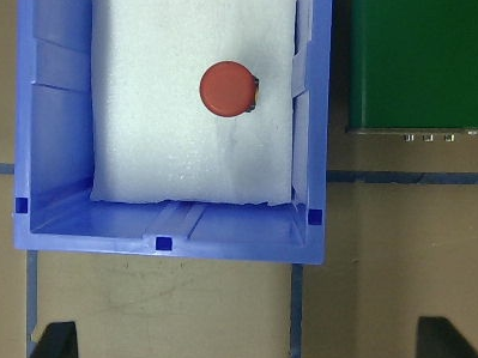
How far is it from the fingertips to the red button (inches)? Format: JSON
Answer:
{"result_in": 9.2}
